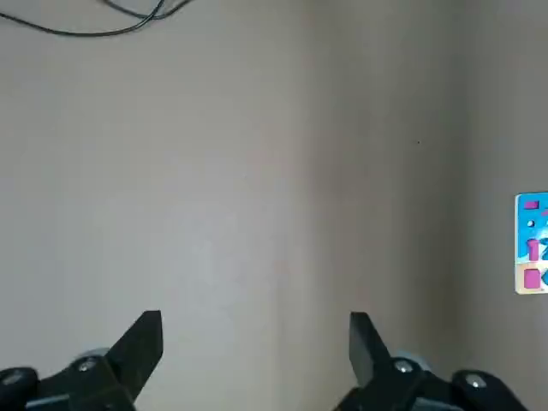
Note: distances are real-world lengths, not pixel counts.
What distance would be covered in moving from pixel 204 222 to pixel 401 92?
402mm

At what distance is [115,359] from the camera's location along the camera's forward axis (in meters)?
0.109

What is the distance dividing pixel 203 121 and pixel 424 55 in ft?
1.270

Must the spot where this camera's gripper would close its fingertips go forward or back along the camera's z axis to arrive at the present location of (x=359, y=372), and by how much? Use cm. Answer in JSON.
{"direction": "back", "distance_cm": 3.4}

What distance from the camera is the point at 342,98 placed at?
0.559 m

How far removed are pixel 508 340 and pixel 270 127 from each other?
0.570 metres

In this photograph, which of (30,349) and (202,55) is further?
(30,349)

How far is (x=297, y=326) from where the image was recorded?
0.594 m

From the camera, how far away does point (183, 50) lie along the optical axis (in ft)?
1.822

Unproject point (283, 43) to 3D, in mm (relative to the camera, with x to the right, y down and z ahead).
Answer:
(14, -279, 553)

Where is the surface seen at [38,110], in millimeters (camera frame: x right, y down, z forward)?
(-407, -171, 567)

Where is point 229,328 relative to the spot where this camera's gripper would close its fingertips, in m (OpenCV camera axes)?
(-0.075, 0.162, 0.441)

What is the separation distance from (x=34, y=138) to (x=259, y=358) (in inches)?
21.80

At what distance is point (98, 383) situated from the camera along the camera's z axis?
91 mm

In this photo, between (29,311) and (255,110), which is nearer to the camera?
(255,110)

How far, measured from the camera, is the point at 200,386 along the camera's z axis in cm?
60.6

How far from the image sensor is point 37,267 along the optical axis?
59.2cm

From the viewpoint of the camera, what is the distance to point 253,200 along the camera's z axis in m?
0.576

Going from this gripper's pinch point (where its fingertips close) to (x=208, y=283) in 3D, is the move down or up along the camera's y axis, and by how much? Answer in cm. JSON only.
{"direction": "down", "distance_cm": 8.0}

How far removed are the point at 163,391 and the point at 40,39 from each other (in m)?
0.653

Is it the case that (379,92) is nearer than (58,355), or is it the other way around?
(379,92)

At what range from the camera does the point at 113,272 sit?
0.591 m

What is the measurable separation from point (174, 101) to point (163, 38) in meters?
0.105

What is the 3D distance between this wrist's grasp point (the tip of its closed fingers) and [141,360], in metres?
0.054

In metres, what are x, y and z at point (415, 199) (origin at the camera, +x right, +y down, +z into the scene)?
(0.242, -0.019, 0.571)
